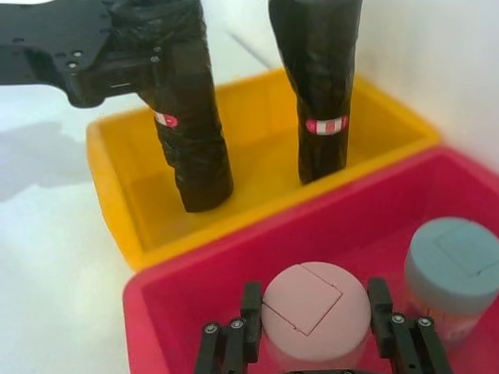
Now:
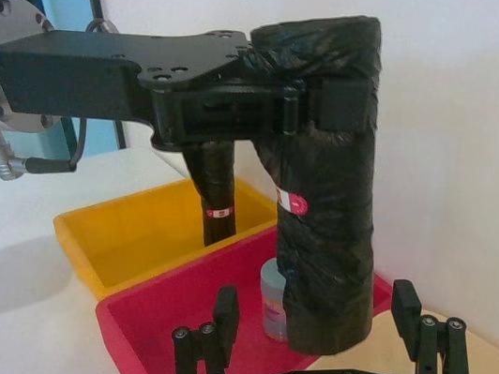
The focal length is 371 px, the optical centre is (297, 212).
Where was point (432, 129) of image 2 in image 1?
out of view
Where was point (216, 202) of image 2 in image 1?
[321, 109]
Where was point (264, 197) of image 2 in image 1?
[395, 101]
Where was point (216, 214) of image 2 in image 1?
[320, 128]
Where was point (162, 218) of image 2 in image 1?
[240, 129]
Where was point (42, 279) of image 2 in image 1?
[87, 209]
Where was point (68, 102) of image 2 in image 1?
moved
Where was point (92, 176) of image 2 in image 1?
hidden
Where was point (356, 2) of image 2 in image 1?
out of view
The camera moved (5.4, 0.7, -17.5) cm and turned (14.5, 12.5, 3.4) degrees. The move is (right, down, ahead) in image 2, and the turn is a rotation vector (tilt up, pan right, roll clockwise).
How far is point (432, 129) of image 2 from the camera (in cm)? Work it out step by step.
Match in image 1: out of view, so can't triangulate
Depth by eye ≈ 30.1 cm
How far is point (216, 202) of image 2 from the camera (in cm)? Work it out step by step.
Match in image 1: (321, 109)
Lens distortion: small
With the camera's turn undone = (321, 109) rotated by (-14.5, -12.5, -3.4) degrees = (237, 206)
Shift in x = 237 - 216 = 21 px
Pixels from centre = 237 - 297 = -60 px
Depth = (focal length × move right - pixels from centre × move ahead) / shift = (371 × 5.4 - (-60) × (-17.5)) / 21 = (2003.4 - 1050) / 21 = 953.4 / 21 = 45.4 cm
